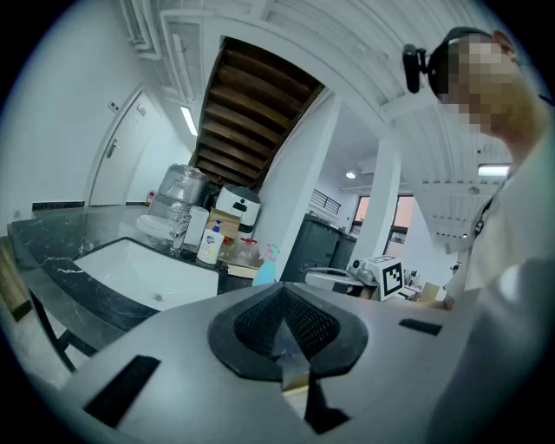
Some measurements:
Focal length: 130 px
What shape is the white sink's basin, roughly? The basin is roughly rectangular, though the wide-angle lens distorts it.
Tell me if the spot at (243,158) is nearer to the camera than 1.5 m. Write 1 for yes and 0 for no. 0
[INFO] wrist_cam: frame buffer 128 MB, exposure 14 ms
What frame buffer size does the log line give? 128 MB
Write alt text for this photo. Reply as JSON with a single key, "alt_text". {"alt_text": "Fisheye view past a black gripper of a dark countertop with a white sink, assorted bottles, a wooden staircase underside above, and a person wearing a head-mounted device at the right."}
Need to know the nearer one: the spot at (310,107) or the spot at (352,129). Pretty sure it's the spot at (310,107).
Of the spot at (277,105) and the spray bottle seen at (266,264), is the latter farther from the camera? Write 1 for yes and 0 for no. 0
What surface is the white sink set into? A dark, marble-like countertop
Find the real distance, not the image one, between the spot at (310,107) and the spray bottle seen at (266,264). Somewhere around 2.2 m.
